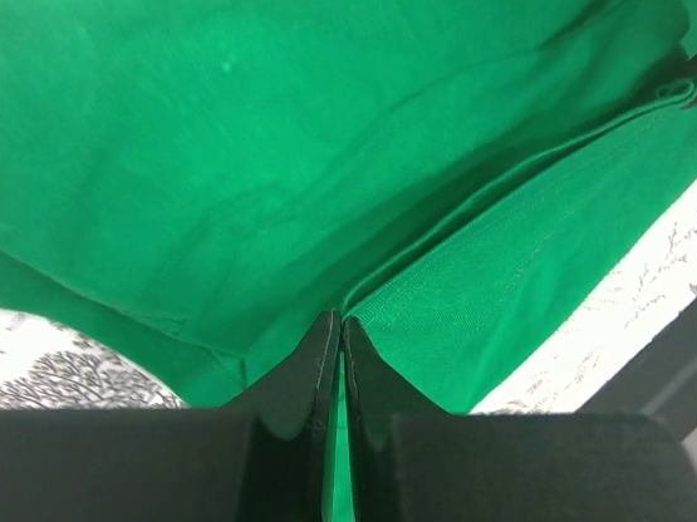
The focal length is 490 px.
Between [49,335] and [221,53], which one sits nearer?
[221,53]

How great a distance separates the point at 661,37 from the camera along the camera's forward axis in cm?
18.0

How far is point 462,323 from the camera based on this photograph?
0.204m

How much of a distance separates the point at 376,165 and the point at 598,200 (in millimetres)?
120

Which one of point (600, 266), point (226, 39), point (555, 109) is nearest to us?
point (226, 39)

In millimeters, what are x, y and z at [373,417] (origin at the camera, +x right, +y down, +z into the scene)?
(4, 23, 74)

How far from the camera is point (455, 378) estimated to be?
21.6 centimetres

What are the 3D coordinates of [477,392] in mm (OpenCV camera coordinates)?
(60, 61, 227)

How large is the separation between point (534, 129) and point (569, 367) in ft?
0.488

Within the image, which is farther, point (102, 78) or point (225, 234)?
point (225, 234)

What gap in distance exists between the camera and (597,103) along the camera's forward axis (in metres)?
0.185

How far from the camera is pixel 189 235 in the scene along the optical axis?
0.463 feet

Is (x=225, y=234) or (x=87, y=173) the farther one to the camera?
(x=225, y=234)

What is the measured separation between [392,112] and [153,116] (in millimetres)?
73

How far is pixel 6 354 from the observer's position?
149 millimetres

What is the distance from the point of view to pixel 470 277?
0.195 meters

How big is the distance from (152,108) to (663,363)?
0.331 m

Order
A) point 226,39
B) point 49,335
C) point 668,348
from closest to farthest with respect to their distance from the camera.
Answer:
point 226,39, point 49,335, point 668,348

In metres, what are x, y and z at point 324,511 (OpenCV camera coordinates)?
(-0.003, 0.033, 0.065)

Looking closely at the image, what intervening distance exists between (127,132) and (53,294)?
0.054 metres

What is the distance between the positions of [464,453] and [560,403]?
282 millimetres

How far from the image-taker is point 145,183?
132 millimetres

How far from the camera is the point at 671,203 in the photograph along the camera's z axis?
9.58 inches
